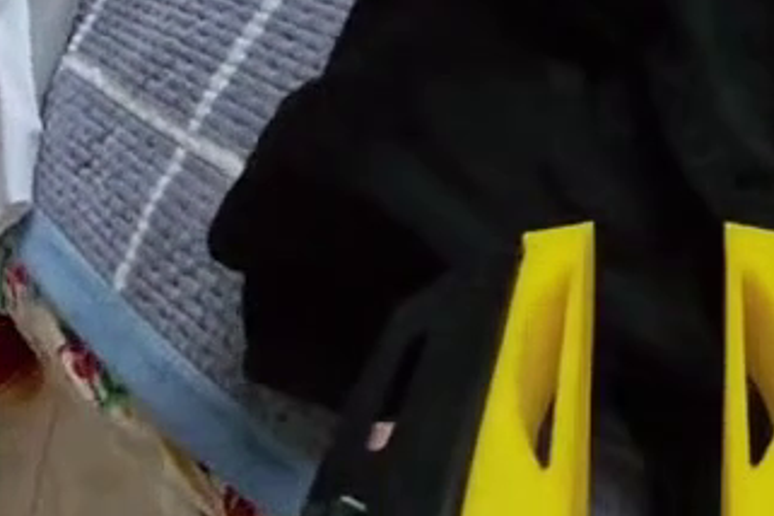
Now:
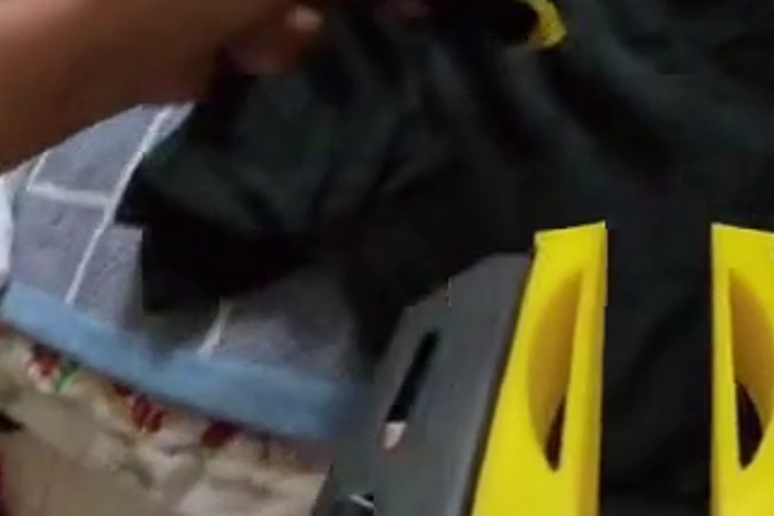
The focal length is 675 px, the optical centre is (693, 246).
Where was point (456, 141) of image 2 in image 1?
out of view
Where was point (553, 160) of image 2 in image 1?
out of view
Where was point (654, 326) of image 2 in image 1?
out of view
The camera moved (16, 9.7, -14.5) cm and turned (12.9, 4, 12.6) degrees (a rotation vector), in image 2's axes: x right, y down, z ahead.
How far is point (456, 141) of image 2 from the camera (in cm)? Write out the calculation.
In image 1: out of view, so can't triangulate
Estimated depth ≈ 33.4 cm
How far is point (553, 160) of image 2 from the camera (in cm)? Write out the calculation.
In image 1: out of view, so can't triangulate
Estimated depth ≈ 31.8 cm
